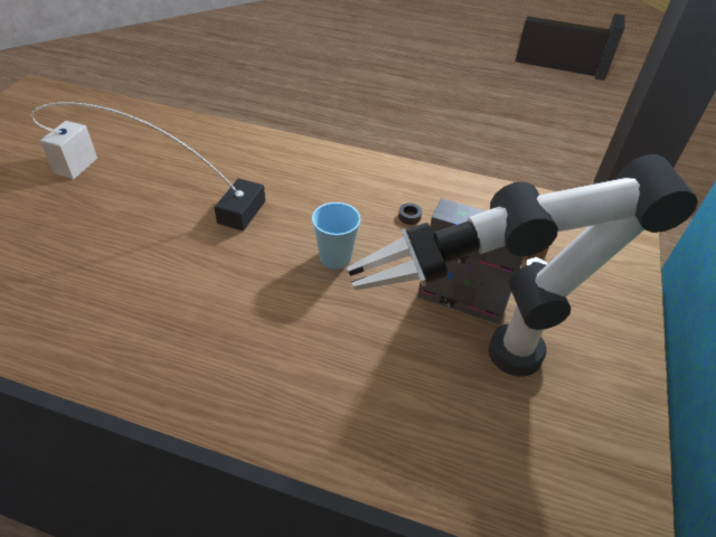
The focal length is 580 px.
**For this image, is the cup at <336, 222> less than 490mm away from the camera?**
no

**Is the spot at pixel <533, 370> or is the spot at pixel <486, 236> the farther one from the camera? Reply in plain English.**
The spot at pixel <533, 370>, it's more distant.

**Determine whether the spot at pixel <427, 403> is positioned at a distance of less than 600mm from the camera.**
no

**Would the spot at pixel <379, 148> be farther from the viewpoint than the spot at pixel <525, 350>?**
yes

